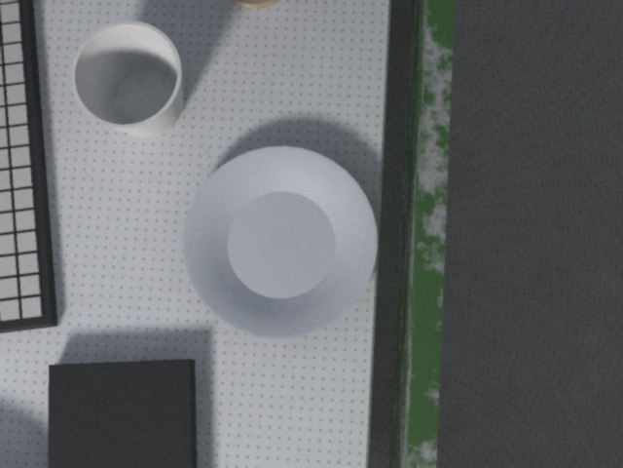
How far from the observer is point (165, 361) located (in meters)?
0.88

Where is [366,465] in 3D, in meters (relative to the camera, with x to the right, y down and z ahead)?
(0.046, 0.193, 0.875)

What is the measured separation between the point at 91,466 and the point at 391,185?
2.789 feet

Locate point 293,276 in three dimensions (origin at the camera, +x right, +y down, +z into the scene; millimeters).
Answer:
(-15, 36, 899)

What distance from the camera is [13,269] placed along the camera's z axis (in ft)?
2.96

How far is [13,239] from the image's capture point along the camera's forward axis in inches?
35.68

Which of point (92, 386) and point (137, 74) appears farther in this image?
point (137, 74)

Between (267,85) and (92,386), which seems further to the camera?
(267,85)

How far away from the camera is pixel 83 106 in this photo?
2.795 ft

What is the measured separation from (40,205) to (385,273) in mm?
768

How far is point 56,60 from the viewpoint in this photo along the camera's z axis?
0.95m

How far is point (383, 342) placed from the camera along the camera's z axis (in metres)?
1.58

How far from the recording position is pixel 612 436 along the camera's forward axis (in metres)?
1.53

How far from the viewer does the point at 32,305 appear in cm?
89.6

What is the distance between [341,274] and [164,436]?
0.20 m

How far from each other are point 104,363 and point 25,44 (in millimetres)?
295
